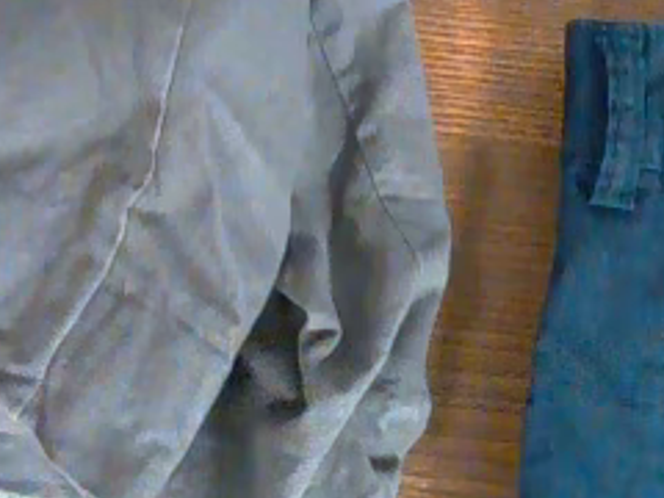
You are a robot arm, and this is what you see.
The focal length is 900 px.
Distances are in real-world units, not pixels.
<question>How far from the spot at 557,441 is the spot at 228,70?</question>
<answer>0.126 meters</answer>
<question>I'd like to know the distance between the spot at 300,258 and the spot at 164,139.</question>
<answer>0.044 meters</answer>
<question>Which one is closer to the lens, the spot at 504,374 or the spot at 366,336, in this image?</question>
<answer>the spot at 366,336</answer>
